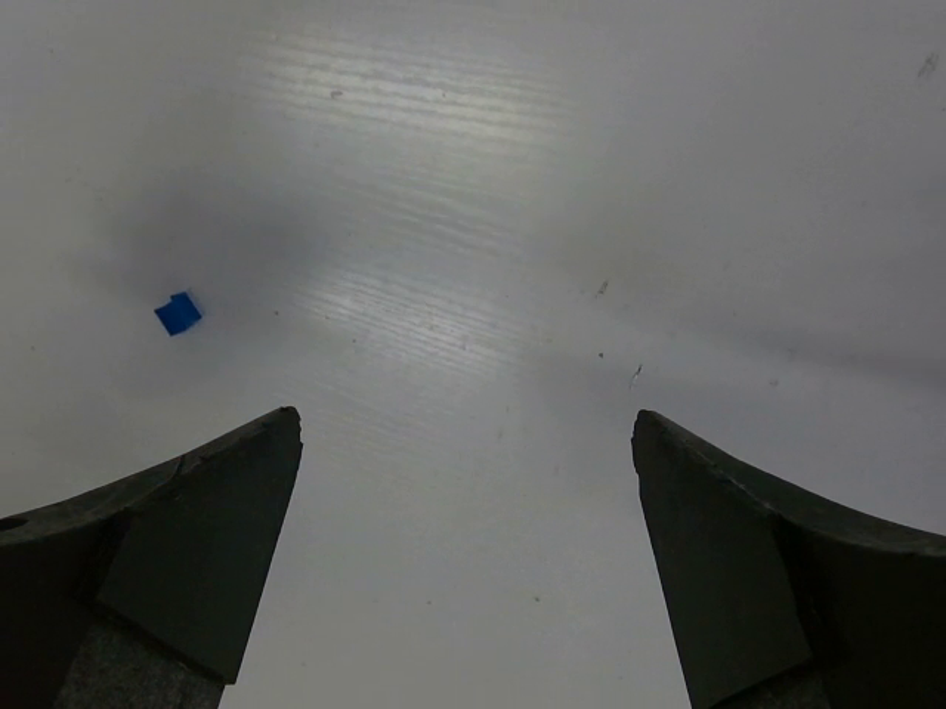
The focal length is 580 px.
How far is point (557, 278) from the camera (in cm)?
22.8
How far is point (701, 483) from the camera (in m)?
0.10
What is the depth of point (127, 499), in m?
0.09
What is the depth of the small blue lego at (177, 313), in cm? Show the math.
Physical size ~ 1.9 cm
Edges: (163, 323), (194, 302)
Apparent size = sqrt((194 - 163)**2 + (323 - 302)**2) = 37 px
Distance = focal length * physical size / apparent size = 580 * 1.9 / 37 = 29.8 cm
